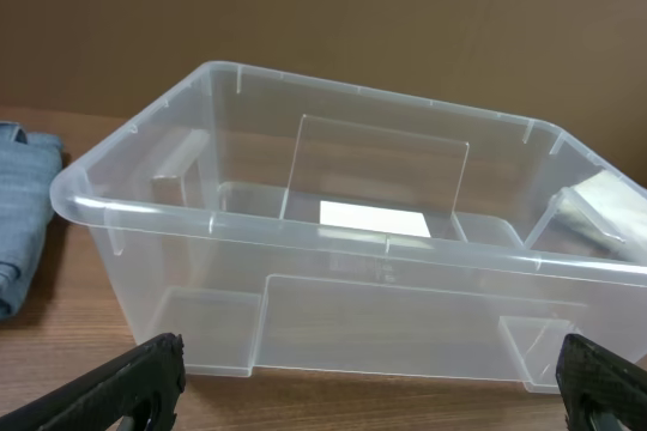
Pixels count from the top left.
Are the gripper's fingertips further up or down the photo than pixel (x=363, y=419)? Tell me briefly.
In the photo, the gripper's fingertips appear further up.
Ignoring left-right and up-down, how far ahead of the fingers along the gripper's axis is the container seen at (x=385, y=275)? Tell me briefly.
3.9 in.
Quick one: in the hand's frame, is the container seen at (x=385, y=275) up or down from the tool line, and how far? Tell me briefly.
It's 1.8 in down.
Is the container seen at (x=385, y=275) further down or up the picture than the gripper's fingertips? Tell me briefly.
In the picture, the container seen at (x=385, y=275) appears further up.
